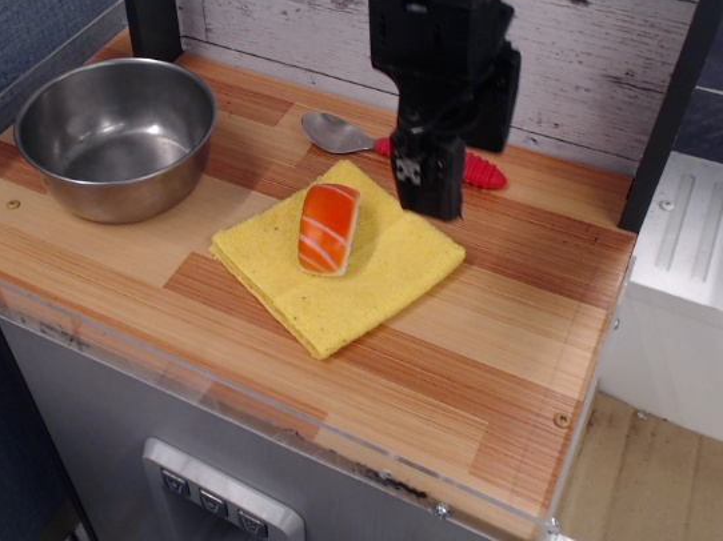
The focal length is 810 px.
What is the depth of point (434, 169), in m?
0.334
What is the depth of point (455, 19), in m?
0.314
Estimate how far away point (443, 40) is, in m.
0.323
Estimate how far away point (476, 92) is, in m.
0.361
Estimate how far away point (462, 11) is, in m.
0.310
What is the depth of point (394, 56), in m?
0.341
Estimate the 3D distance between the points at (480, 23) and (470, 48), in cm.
1.0
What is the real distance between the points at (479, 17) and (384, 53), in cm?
4.5
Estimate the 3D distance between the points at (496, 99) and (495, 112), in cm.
0.8
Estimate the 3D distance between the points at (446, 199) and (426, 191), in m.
0.015
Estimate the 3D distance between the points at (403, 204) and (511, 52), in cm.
8.6
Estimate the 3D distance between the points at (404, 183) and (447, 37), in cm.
6.7
